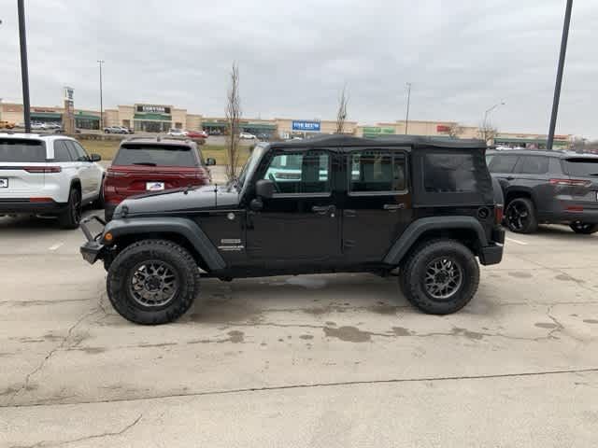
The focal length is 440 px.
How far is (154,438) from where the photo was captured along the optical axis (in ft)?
8.39

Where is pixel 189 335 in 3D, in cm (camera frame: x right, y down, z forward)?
(-97, 98, 391)

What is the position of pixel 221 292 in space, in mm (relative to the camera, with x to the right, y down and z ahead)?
(-877, 782, 5062)

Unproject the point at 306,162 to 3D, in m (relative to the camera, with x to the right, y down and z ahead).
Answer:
(0.07, -0.59, 4.28)

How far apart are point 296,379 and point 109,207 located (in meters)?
5.13

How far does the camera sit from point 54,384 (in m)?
3.10

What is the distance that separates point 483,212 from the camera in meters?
4.61

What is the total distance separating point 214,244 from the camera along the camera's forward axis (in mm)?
4227

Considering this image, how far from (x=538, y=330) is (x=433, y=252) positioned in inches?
47.7

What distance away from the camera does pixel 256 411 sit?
112 inches

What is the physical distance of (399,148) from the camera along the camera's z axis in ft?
14.5

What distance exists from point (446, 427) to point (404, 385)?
499 millimetres

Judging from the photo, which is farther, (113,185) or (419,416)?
(113,185)

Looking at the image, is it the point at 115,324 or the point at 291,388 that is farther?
the point at 115,324

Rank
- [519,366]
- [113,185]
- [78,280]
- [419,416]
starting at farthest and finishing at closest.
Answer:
[113,185] → [78,280] → [519,366] → [419,416]

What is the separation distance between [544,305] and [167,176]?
5.62 m

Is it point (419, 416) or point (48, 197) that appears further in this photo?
point (48, 197)

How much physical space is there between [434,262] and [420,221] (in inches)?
17.2

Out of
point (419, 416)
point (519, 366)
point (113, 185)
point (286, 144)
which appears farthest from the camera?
point (113, 185)

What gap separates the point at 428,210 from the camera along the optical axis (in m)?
4.49

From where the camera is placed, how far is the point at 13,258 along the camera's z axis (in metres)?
6.30

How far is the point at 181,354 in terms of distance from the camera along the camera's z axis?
3.58 m

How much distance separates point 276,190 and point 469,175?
6.58 ft
